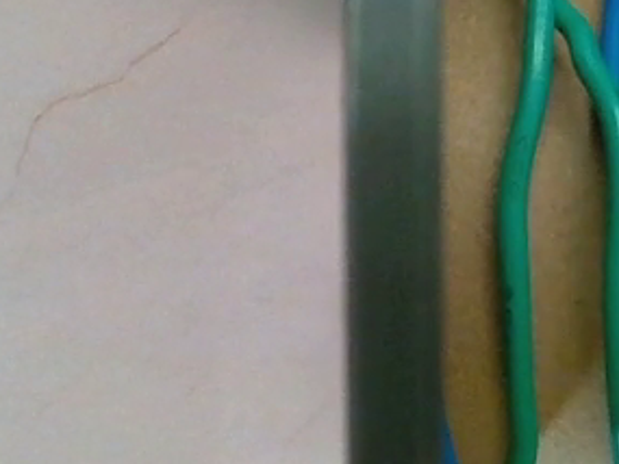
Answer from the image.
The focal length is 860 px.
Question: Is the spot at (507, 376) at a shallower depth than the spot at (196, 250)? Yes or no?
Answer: yes

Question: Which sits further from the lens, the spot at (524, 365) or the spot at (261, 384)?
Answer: The more distant is the spot at (261, 384).

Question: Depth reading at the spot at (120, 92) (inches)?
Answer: Roughly 14.2 inches.

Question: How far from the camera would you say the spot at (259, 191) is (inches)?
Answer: Depth: 14.0 inches.

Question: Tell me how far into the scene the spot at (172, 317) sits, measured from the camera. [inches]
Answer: It's about 13.9 inches away.

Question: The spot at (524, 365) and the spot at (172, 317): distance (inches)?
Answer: Roughly 10.6 inches in a straight line.

